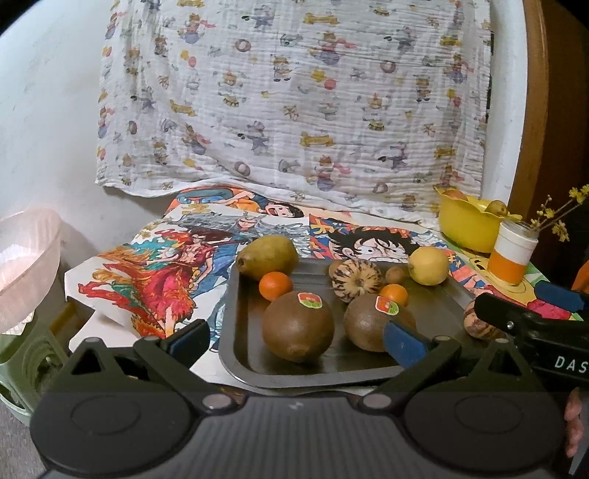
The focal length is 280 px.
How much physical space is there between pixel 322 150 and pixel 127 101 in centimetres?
49.4

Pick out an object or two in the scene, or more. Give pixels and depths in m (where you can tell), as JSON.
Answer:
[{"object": "green stool", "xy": [26, 353]}, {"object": "striped melon", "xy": [355, 279], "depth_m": 0.276}, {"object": "lemon", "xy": [429, 265], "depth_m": 0.332}, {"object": "green pear", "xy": [266, 257], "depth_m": 0.287}, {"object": "dark metal tray", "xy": [434, 320], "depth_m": 0.279}, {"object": "pink basin", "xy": [26, 258]}]

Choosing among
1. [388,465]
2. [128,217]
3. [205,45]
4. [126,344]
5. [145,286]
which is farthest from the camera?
[128,217]

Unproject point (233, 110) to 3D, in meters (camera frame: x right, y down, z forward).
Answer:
(-0.136, -0.310, 0.514)

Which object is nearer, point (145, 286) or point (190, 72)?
point (145, 286)

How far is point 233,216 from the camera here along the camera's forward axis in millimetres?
483

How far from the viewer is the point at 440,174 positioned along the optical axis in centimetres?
57.4

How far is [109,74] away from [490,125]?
99.5 cm

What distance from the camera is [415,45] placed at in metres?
0.433

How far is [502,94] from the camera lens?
0.473 m

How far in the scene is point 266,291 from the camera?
27.1 cm

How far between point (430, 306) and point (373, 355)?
0.431 feet

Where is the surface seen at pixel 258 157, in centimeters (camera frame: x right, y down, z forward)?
(-8.4, -21.2, 55.9)

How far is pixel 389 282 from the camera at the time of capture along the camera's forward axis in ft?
1.103

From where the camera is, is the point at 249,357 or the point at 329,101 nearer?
the point at 249,357

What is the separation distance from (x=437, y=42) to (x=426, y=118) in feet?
0.677

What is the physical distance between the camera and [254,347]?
21.6 centimetres

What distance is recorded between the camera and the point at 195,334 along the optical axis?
0.113 meters
